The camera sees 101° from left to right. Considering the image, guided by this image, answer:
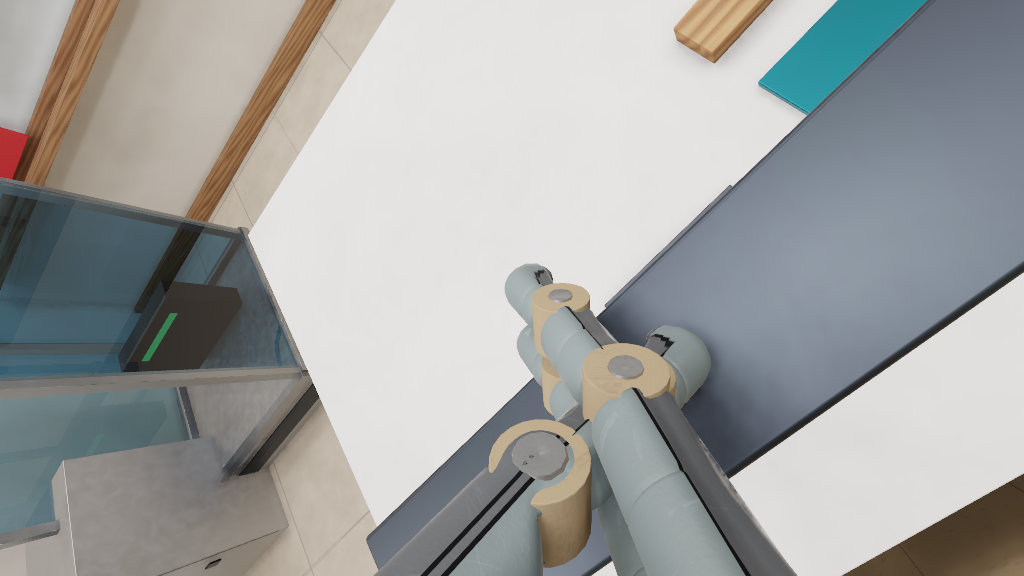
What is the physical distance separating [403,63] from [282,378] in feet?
4.970

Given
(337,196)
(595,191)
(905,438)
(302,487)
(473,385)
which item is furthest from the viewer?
(302,487)

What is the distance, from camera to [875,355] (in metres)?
0.090

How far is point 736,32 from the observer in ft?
1.766

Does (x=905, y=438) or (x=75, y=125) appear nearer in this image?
(x=905, y=438)

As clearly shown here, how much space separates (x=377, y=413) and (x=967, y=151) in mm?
847

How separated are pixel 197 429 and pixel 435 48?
2.585m

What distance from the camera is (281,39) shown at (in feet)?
8.505

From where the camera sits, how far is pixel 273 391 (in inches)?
81.29

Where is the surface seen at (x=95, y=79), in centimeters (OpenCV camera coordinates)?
(-220.6, -110.4, 224.4)

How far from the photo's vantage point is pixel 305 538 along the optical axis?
2.151 m

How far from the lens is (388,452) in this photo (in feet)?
2.572

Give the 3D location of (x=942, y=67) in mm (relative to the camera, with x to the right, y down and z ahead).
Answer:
(91, -47, 90)

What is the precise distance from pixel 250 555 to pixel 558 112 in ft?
8.833

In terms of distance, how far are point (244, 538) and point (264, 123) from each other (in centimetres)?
247.2

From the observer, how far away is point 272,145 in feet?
9.044

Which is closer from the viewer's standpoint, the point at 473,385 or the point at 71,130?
the point at 473,385

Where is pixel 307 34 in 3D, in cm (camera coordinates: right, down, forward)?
(-125.9, -156.1, 260.8)

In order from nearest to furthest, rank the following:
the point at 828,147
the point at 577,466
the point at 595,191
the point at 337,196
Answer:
1. the point at 577,466
2. the point at 828,147
3. the point at 595,191
4. the point at 337,196

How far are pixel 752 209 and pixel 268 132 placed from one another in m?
3.328

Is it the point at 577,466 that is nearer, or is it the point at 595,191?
the point at 577,466

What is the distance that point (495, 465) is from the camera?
69mm

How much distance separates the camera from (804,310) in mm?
97
